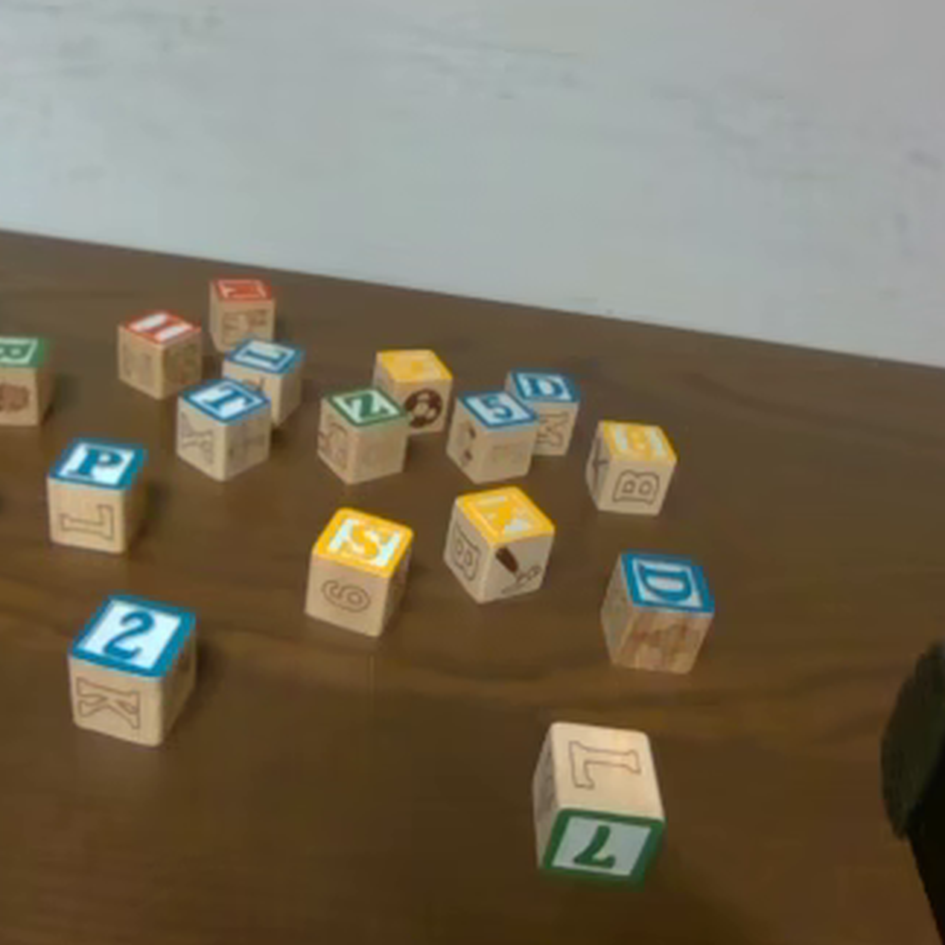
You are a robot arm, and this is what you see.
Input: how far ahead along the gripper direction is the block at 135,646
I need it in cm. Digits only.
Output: 15.9
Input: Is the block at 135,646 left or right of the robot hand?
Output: left
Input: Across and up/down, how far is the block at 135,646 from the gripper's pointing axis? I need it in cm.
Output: left: 8.1; down: 10.4
